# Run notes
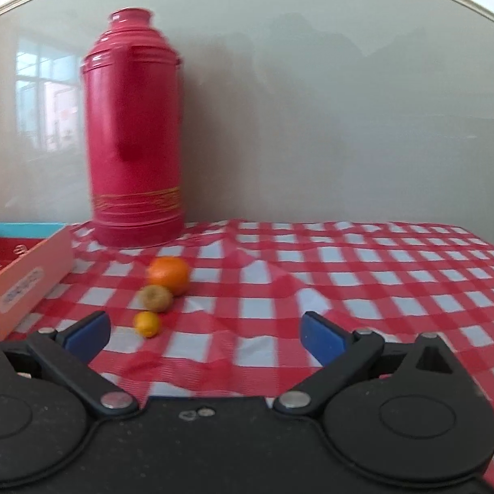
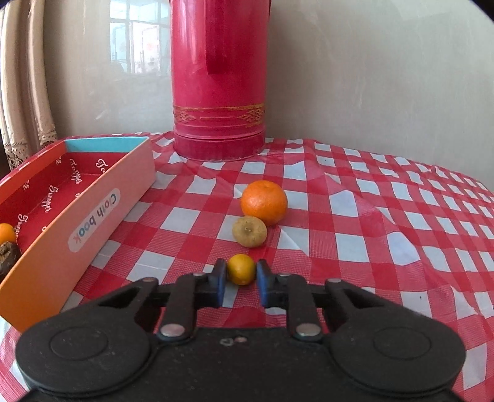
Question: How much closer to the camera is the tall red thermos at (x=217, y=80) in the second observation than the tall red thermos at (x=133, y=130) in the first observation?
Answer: 3.9 inches.

